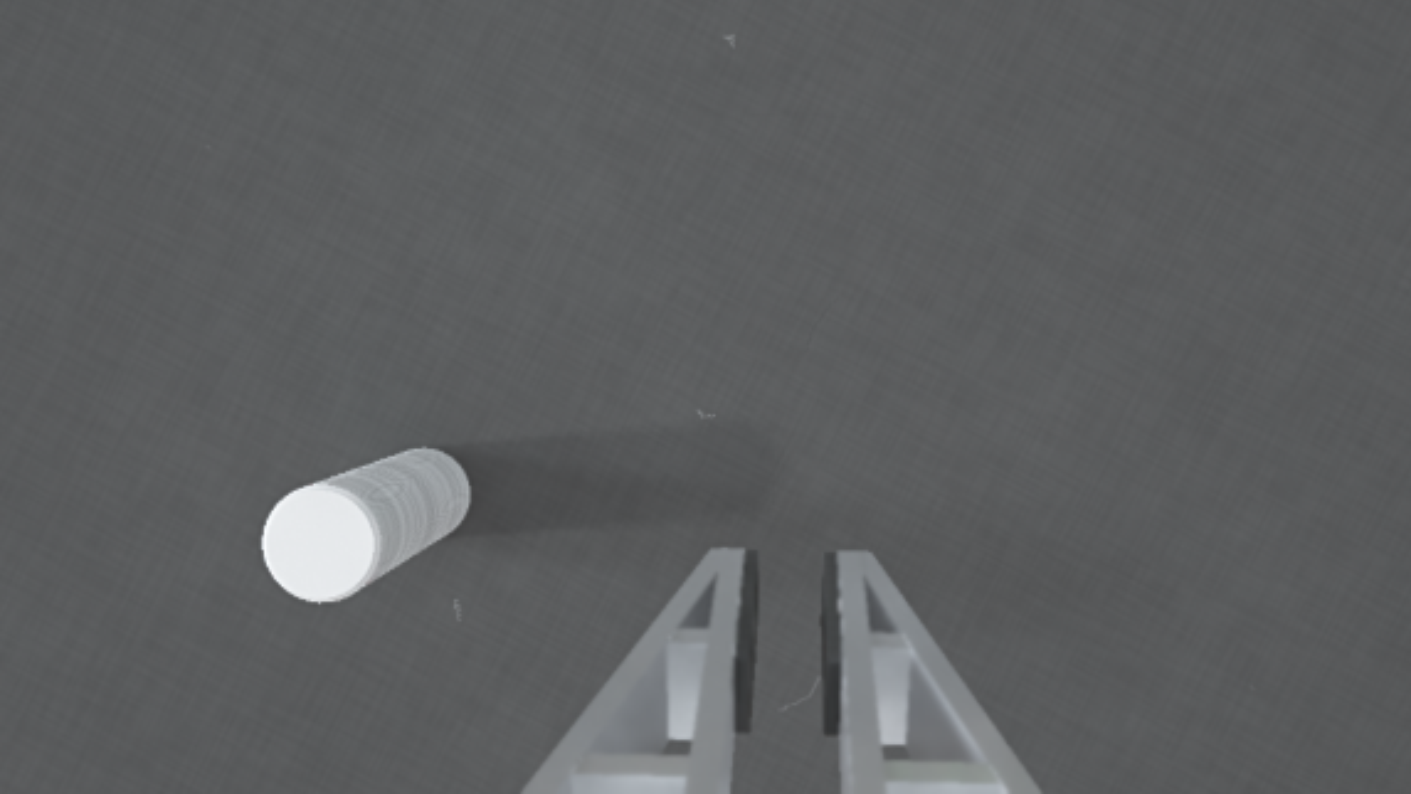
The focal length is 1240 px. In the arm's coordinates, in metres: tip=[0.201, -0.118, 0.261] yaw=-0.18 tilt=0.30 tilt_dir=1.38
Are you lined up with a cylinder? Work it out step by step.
Cylinder: at (363, 523)
Going straight down, the gripper lands at: (790, 439)
Error right in the picture ≈ -0.085 m
Error up in the picture ≈ -0.012 m
Picture right, in the arm's axes = (cos(yaw), sin(yaw)) = (cos(-0.18), sin(-0.18)) = (0.984, -0.179)
Picture up, in the arm's axes = (-sin(yaw), cos(yaw)) = (0.179, 0.984)
Move = error right × picture right + error up × picture up = -0.085 × (0.984, -0.179) + (-0.012) × (0.179, 0.984) = (-0.086, 0.003) m
New position = tip + move = (0.201, -0.118) + (-0.086, 0.003) = (0.115, -0.115) m
Distance to move = √((-0.086)² + 0.003²) = 0.086 m
Lined up (within 0.02 m)? 0.086 ≥ 0.02, so no
